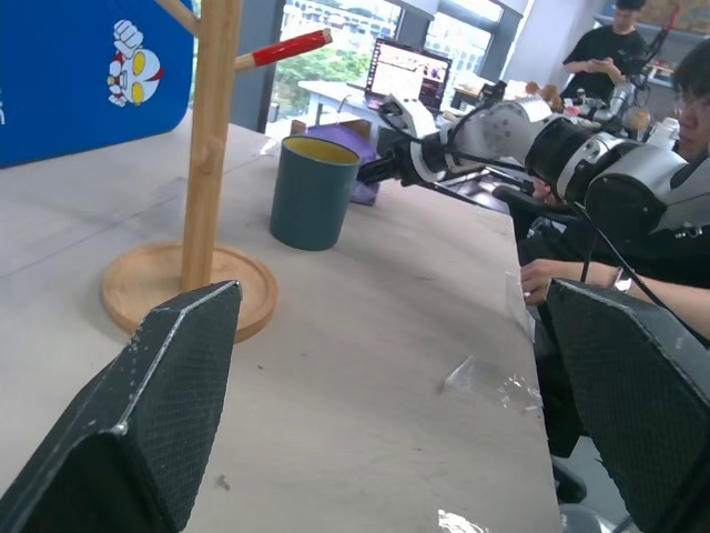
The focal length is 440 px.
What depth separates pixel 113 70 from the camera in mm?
443

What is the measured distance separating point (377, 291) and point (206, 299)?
308 millimetres

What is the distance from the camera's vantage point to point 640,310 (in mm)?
73

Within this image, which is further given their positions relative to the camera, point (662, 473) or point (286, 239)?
point (286, 239)

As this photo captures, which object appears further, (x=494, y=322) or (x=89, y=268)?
(x=494, y=322)

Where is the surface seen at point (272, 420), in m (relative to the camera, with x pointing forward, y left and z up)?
(0.233, 0.044, -0.082)

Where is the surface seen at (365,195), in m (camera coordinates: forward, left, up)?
(0.535, -0.014, 0.087)

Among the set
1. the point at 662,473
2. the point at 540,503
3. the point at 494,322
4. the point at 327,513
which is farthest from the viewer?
the point at 494,322

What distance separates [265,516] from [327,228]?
0.263 m

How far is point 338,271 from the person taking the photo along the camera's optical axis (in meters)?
0.399

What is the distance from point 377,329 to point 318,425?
11.1cm

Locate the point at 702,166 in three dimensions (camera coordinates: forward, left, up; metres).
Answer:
(0.314, -0.253, 0.074)

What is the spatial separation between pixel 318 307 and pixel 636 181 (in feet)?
0.867

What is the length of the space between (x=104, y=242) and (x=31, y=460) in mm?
328

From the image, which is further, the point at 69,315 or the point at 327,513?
the point at 69,315

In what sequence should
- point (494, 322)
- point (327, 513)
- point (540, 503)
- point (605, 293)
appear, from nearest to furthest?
point (605, 293) → point (327, 513) → point (540, 503) → point (494, 322)

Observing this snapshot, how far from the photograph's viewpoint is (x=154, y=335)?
0.067 m

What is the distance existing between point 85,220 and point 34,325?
0.144m

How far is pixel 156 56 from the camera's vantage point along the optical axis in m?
0.488

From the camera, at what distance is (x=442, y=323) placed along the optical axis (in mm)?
368

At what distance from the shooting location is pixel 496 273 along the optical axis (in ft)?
1.581

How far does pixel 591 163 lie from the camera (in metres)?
0.371

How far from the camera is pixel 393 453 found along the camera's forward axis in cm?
23.8
